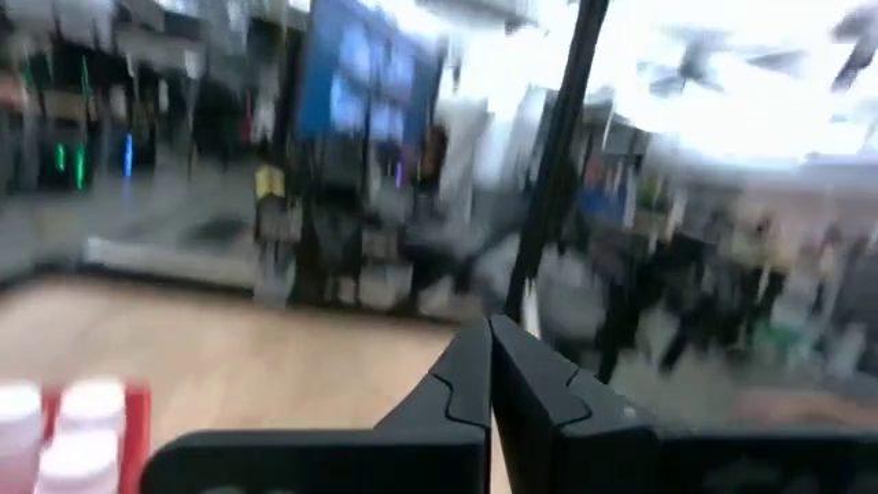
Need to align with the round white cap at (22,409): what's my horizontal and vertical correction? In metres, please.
0.278 m left and 0.134 m down
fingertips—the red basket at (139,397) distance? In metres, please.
about 0.352 m
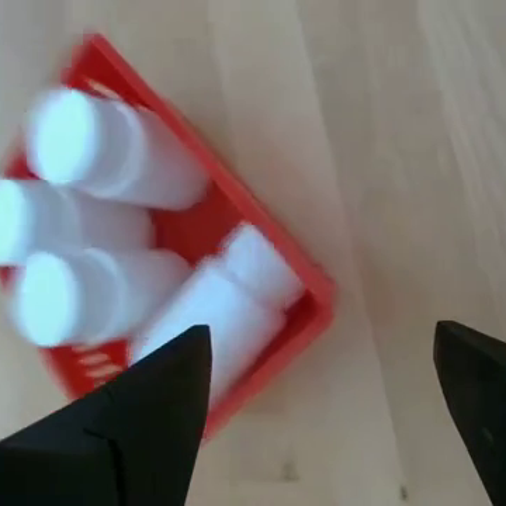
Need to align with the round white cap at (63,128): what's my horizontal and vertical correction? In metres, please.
0.087 m left and 0.044 m up
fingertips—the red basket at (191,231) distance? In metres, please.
about 0.128 m
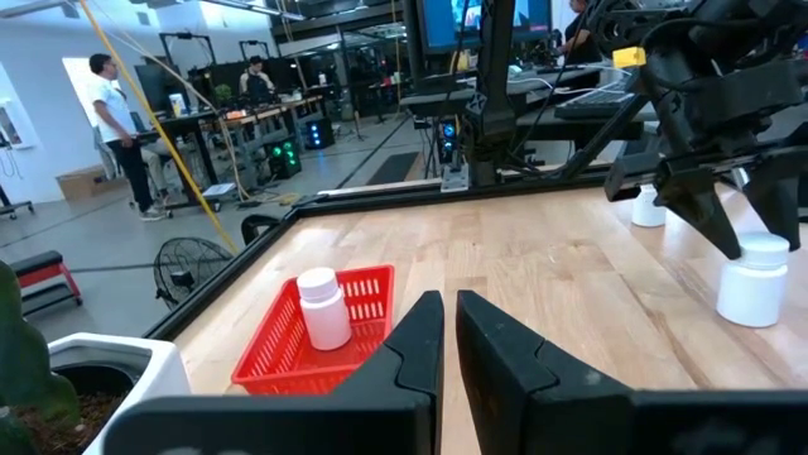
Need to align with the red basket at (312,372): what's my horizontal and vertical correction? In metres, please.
0.075 m left and 0.128 m down
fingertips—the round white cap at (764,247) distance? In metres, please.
about 0.331 m
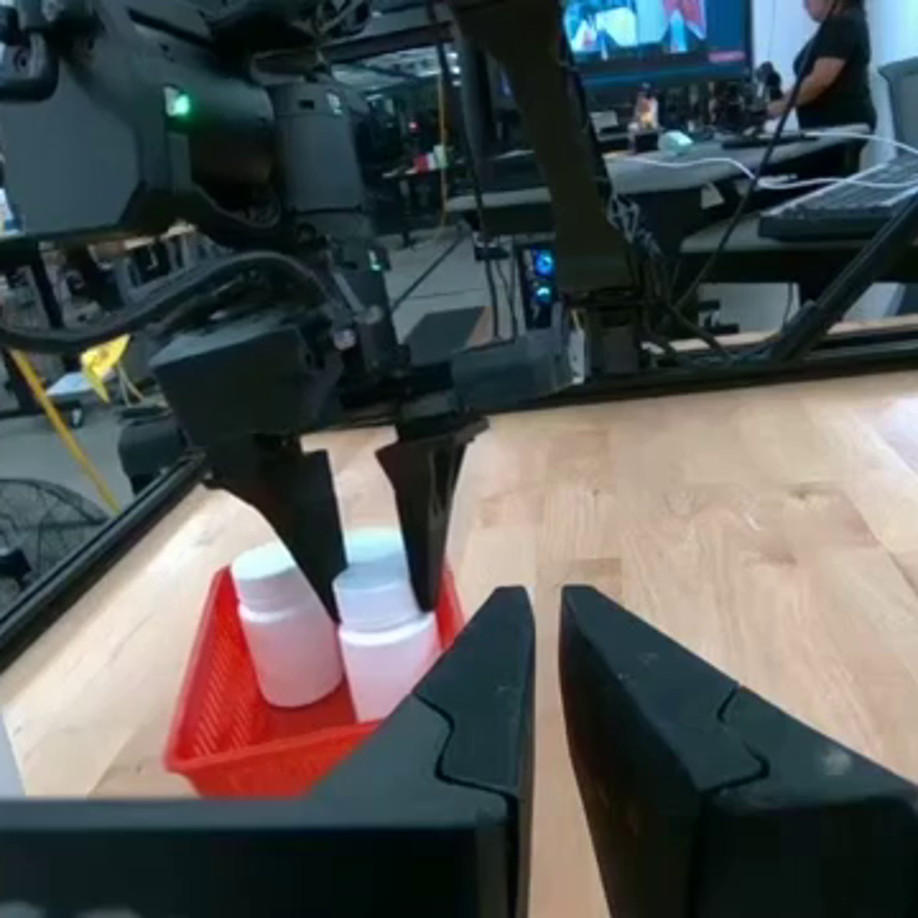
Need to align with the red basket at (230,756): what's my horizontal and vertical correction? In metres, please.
0.088 m left and 0.130 m down
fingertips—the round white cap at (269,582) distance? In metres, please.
about 0.271 m
